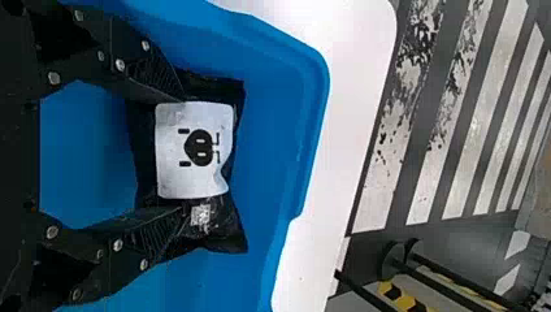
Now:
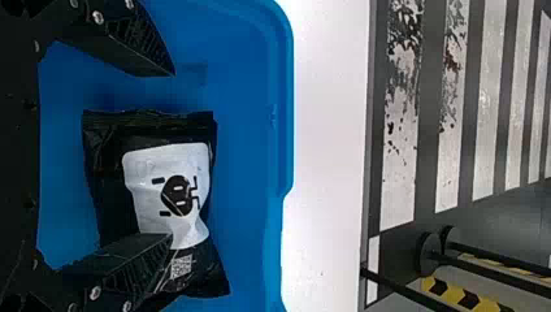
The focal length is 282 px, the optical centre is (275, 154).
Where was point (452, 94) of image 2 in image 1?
[447, 116]
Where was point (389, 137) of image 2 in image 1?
[379, 146]
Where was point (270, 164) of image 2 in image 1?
[285, 188]
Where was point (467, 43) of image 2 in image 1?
[472, 70]
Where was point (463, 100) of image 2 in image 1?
[455, 124]
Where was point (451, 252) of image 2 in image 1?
[412, 263]
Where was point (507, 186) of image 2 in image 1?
[476, 211]
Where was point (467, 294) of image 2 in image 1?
[417, 304]
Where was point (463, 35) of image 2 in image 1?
[470, 61]
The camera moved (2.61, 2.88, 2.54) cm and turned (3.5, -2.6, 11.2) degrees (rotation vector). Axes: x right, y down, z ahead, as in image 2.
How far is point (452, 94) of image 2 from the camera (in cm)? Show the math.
Match in image 1: (447, 116)
Lens distortion: small
With the camera's turn undone = (447, 116) rotated by (-3.5, 2.6, -11.2) degrees = (454, 98)
Disparity in y = 98 − 94 = 4 px, too small to triangulate
Depth by eye ≈ 220.2 cm
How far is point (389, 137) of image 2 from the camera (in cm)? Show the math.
Match in image 1: (379, 146)
Lens distortion: small
With the camera's turn undone = (379, 146) rotated by (-3.5, 2.6, -11.2) degrees = (392, 142)
Disparity in y = 142 − 137 = 5 px, too small to triangulate
Depth by eye ≈ 170.8 cm
